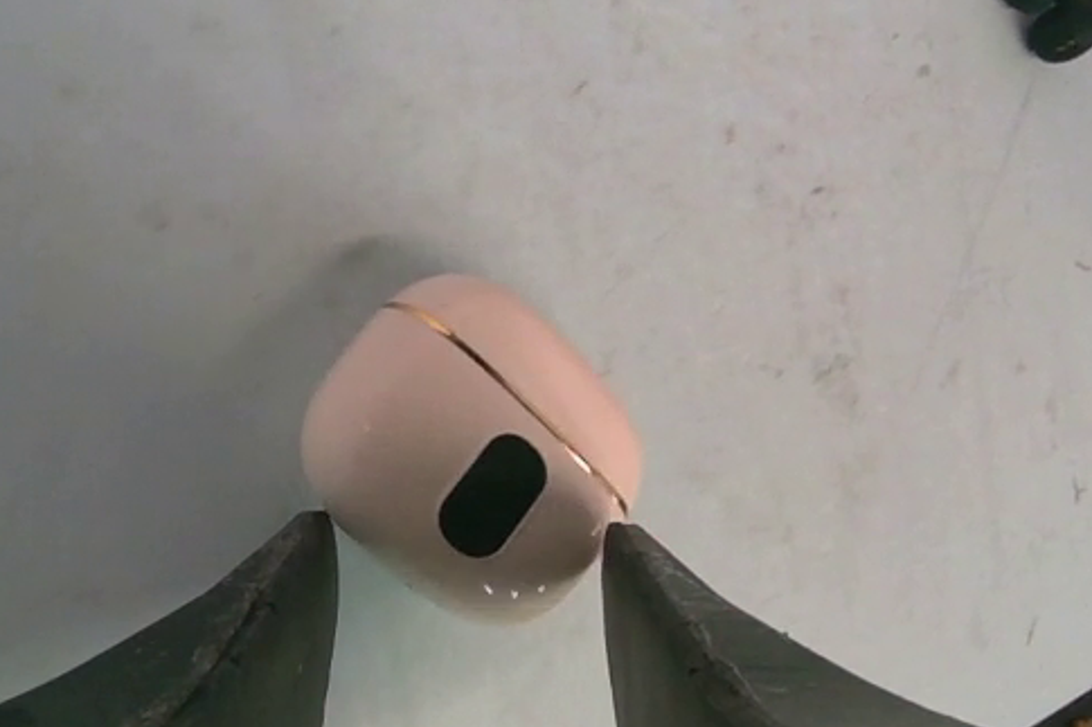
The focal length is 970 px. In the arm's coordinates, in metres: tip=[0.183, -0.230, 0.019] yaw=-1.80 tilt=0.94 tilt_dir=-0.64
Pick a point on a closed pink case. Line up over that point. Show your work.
Closed pink case: pixel (473, 449)
Where the gripper would land: (457, 544)
Gap right in the picture ≈ -0.002 m
Gap up in the picture ≈ 0.015 m
Picture right, in the arm's axes = (cos(yaw), sin(yaw)) = (cos(-1.80), sin(-1.80)) = (-0.227, -0.974)
Picture up, in the arm's axes = (-sin(yaw), cos(yaw)) = (0.974, -0.227)
Move = gap right * picture right + gap up * picture up = -0.002 * (-0.227, -0.974) + 0.015 * (0.974, -0.227) = (0.015, -0.001) m
New position = tip + move = (0.183, -0.230) + (0.015, -0.001) = (0.198, -0.231) m
Distance to move = sqrt(0.015^2 + (-0.001)^2) = 0.015 m
Already lined up (within 0.02 m)? 0.015 < 0.02, so yes
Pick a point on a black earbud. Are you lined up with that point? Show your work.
Black earbud: pixel (1052, 5)
Where the gripper would land: (457, 544)
Gap right in the picture ≈ 0.159 m
Gap up in the picture ≈ 0.113 m
Picture right, in the arm's axes = (cos(yaw), sin(yaw)) = (cos(-1.80), sin(-1.80)) = (-0.227, -0.974)
Picture up, in the arm's axes = (-sin(yaw), cos(yaw)) = (0.974, -0.227)
Move = gap right * picture right + gap up * picture up = 0.159 * (-0.227, -0.974) + 0.113 * (0.974, -0.227) = (0.074, -0.181) m
New position = tip + move = (0.183, -0.230) + (0.074, -0.181) = (0.257, -0.411) m
Distance to move = sqrt(0.074^2 + (-0.181)^2) = 0.196 m
Lined up (within 0.02 m)? 0.196 >= 0.02, so no
